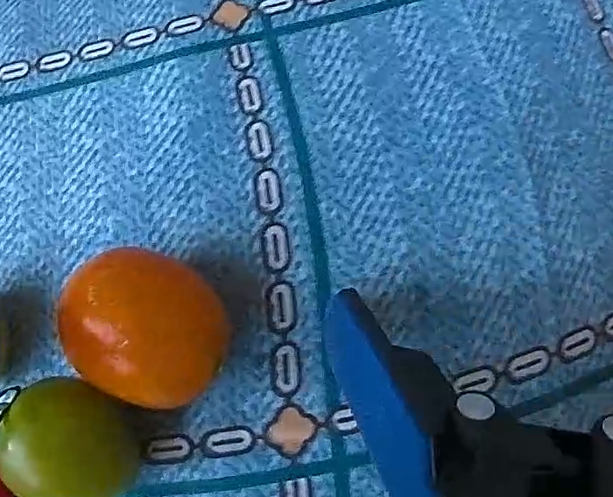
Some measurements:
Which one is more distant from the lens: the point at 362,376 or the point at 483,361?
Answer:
point at 483,361
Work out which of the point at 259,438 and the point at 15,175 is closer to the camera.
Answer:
point at 259,438
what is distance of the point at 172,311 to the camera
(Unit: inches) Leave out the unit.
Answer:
4.4
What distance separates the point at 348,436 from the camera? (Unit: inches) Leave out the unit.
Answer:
5.1
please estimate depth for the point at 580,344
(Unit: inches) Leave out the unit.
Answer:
5.2
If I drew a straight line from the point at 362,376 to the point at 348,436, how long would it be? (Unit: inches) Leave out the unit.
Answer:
1.5
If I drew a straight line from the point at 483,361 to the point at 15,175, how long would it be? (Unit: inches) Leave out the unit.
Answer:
5.8
